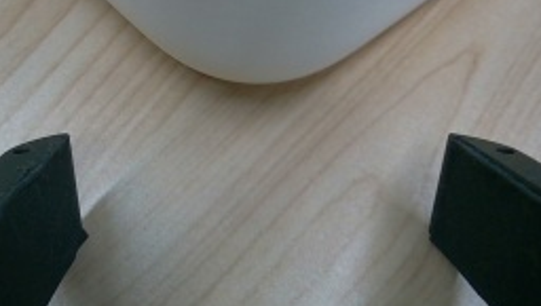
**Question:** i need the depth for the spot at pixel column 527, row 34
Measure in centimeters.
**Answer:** It's about 15.3 cm away.

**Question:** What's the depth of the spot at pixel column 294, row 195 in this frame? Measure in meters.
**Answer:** Approximately 0.120 m.

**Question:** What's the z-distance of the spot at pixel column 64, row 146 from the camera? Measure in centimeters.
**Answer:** Approximately 9.0 cm.

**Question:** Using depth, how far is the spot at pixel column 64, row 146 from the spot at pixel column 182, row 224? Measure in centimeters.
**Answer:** About 3.6 cm, straight-line.

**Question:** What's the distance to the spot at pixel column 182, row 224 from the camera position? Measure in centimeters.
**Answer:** Approximately 11.3 cm.

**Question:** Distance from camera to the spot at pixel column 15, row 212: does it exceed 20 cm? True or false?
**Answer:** False.

